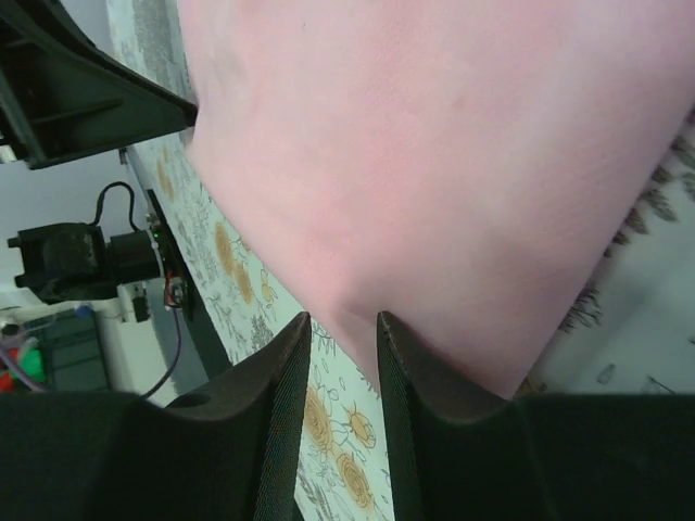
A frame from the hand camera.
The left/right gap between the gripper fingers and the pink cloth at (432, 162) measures 0.9 inches right.
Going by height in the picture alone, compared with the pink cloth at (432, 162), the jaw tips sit lower.
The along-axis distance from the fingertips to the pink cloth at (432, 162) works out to 0.5 inches.
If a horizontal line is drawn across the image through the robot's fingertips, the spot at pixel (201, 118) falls above it.
